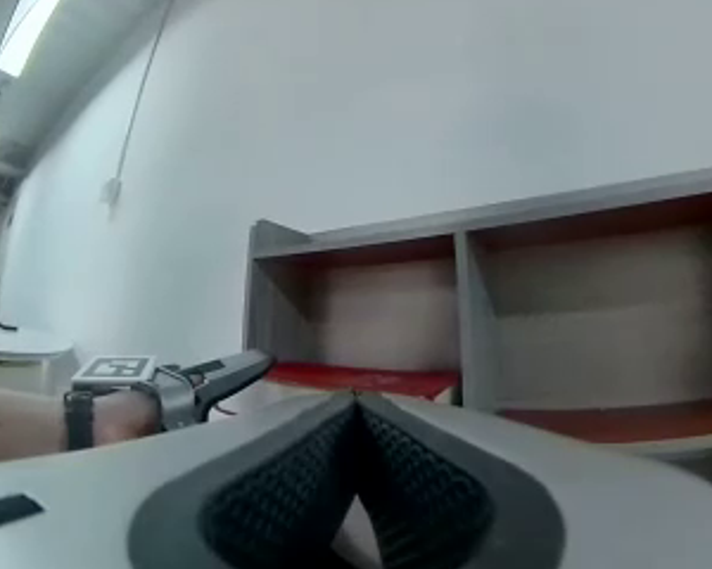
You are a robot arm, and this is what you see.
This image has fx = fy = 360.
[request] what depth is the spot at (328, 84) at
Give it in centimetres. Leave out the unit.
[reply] 69.4
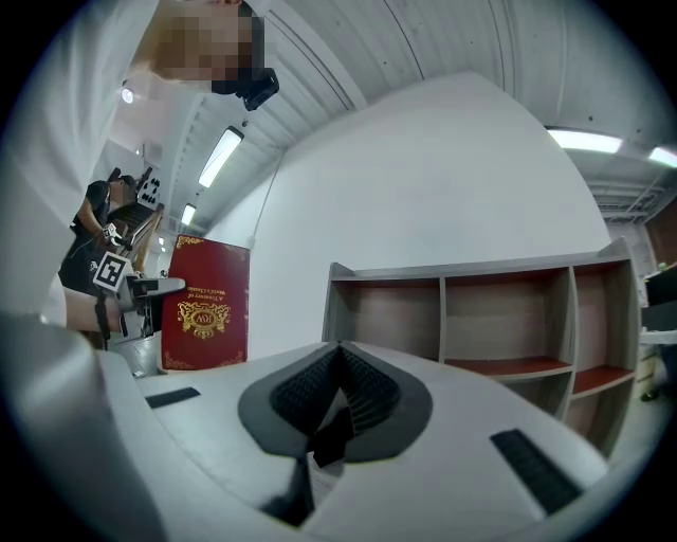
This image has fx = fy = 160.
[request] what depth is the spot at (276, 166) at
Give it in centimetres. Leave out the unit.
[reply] 166.5
